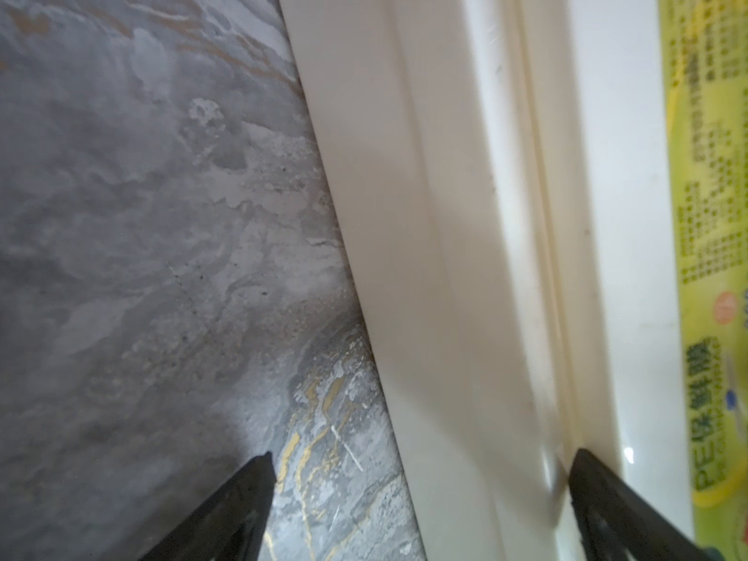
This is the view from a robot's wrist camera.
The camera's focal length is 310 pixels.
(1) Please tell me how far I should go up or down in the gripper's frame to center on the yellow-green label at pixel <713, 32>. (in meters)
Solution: The up/down offset of the yellow-green label at pixel <713, 32> from the tool axis, in the gripper frame, is 0.103 m up.
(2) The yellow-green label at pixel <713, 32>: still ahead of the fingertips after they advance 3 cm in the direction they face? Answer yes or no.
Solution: No.
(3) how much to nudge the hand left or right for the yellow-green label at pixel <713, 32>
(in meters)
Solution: 0.062 m right to line up with the yellow-green label at pixel <713, 32>.
